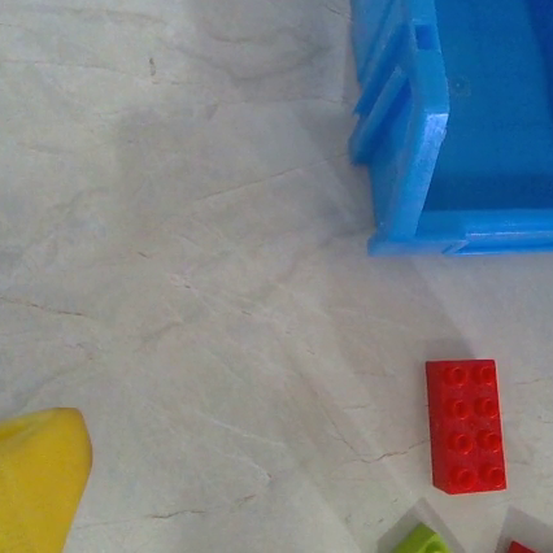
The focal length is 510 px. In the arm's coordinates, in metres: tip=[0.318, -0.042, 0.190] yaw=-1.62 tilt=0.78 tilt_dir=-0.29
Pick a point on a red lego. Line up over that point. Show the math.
Red lego: at (464, 396)
Where the gripper would land: (263, 413)
Error right in the picture ≈ 0.098 m
Error up in the picture ≈ 0.008 m
Picture right, in the arm's axes = (cos(yaw), sin(yaw)) = (cos(-1.62), sin(-1.62)) = (-0.049, -0.999)
Picture up, in the arm's axes = (-sin(yaw), cos(yaw)) = (0.999, -0.049)
Move = error right × picture right + error up × picture up = 0.098 × (-0.049, -0.999) + 0.008 × (0.999, -0.049) = (0.003, -0.098) m
Target = tip + move = (0.318, -0.042) + (0.003, -0.098) = (0.321, -0.140) m
Length of the move = √(0.003² + (-0.098)²) = 0.098 m
Lined up already (within 0.02 m)? 0.098 ≥ 0.02, so no
